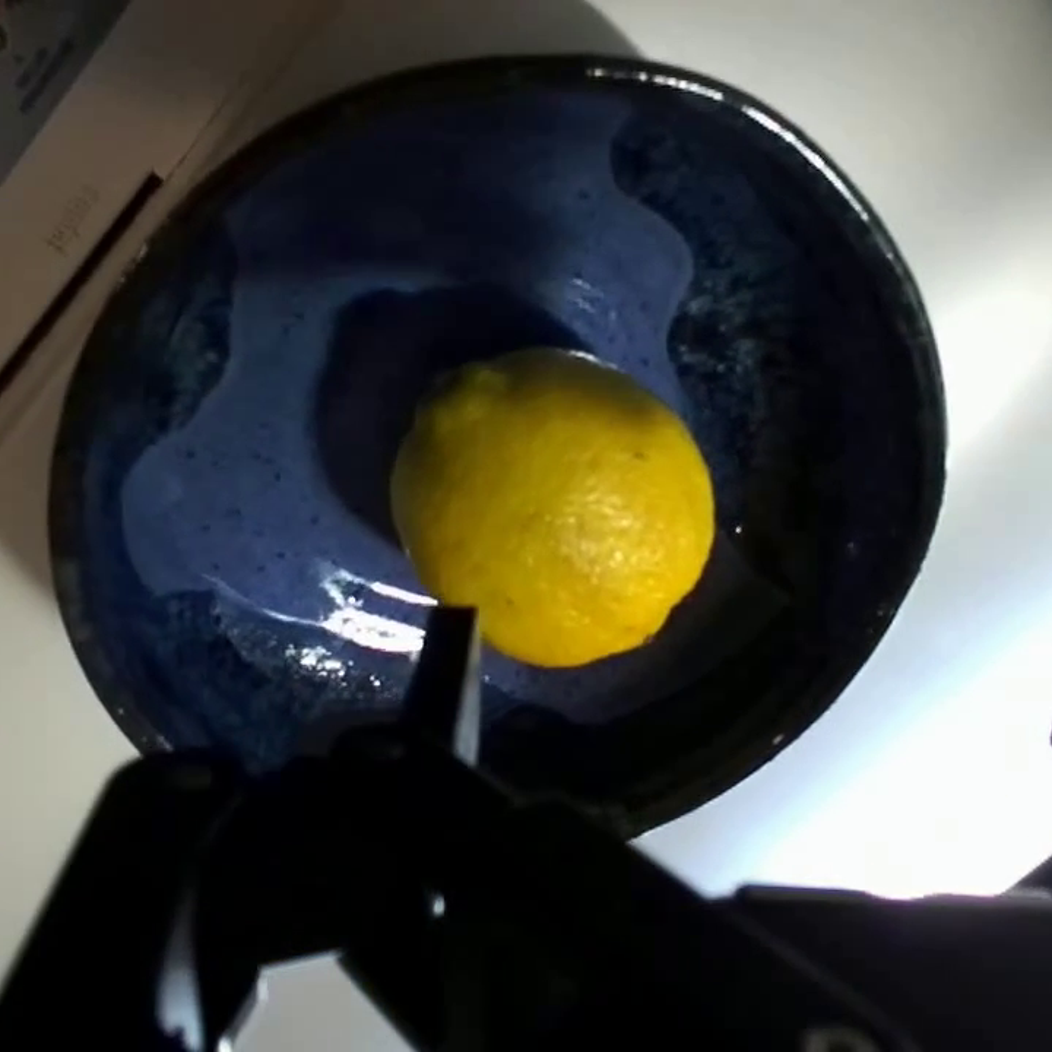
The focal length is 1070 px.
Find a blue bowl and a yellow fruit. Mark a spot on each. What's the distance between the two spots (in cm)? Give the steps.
Blue bowl: at (509, 202), depth ≈ 22.9 cm
Yellow fruit: at (548, 479), depth ≈ 20.9 cm
Gap in the image plane ≈ 6.1 cm
Depth gap = 22.9 − 20.9 = 2.0 cm
Straight-line distance = √(gap in the image plane² + depth gap²) = √(6.1² + 2.0²) = 6.4 cm
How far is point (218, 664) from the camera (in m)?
0.247
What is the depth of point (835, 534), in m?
0.257
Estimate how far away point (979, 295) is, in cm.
29.0
